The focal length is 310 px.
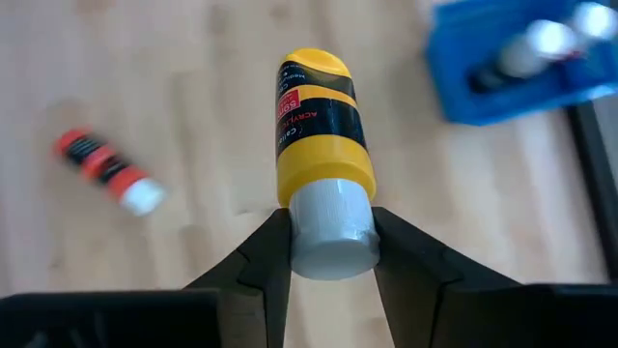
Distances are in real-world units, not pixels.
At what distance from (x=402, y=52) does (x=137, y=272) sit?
350 mm

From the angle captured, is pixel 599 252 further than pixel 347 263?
Yes

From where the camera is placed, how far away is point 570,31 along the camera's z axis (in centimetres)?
24.2

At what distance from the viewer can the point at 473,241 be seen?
1.057ft

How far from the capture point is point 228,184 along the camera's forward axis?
1.032 feet

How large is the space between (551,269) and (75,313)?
412 millimetres

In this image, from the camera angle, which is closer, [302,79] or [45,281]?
[302,79]

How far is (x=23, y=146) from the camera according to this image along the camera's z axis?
30.8 cm

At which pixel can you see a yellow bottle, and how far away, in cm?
(322, 122), 10.9 cm

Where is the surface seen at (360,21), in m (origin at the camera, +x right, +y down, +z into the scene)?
(0.057, -0.161, 0.336)

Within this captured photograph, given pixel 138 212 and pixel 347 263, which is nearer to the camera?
pixel 347 263

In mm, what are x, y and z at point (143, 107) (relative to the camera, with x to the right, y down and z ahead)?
(-166, -65, 317)

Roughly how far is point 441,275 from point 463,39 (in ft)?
1.130

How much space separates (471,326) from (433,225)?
285mm

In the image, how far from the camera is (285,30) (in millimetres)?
331

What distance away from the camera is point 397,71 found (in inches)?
13.11

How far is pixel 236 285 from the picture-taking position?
0.193ft

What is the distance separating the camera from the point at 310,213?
9.3 centimetres
